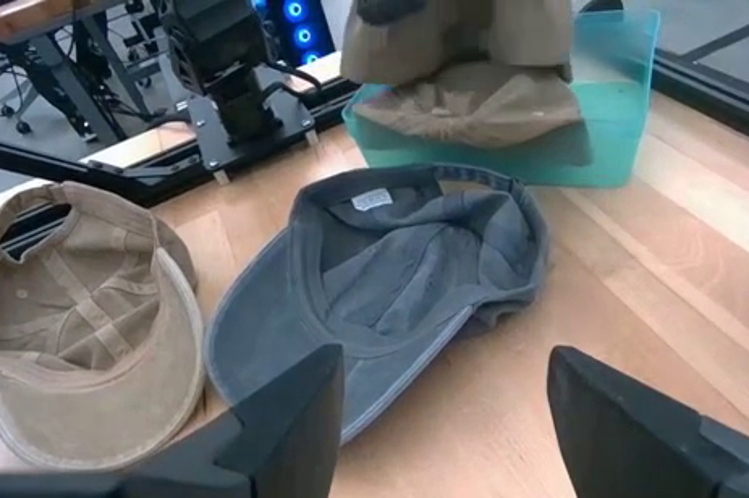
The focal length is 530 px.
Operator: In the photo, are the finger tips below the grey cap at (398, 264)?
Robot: Yep
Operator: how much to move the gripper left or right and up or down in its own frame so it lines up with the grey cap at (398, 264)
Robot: Left 0.5 inches / down 2.7 inches
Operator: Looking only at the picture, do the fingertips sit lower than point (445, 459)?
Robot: Nope
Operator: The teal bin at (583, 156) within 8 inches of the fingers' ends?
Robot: Nope
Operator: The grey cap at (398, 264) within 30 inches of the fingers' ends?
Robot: Yep
